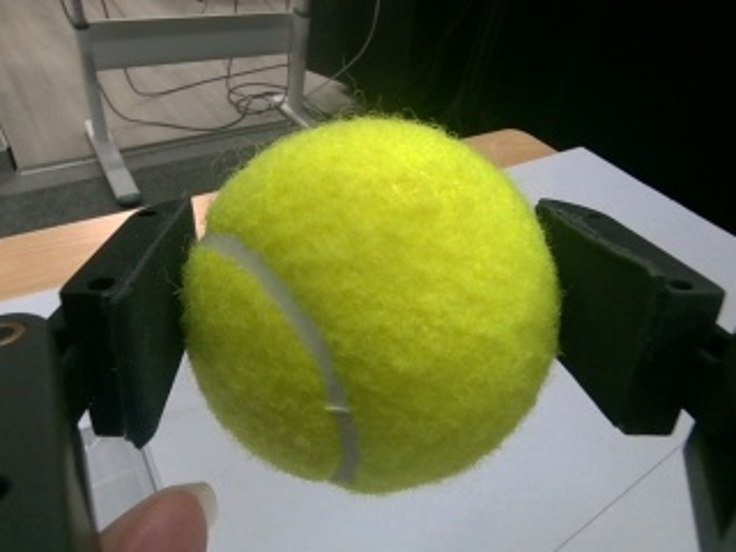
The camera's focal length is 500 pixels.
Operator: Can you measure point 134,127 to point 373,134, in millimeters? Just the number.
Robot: 2039
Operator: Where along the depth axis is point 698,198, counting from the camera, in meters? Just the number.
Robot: 1.157
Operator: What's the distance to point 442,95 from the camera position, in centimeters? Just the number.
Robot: 173.6
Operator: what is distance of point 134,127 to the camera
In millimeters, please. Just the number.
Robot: 1838
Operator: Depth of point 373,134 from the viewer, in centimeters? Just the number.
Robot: 8.7
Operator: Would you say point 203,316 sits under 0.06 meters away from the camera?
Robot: No
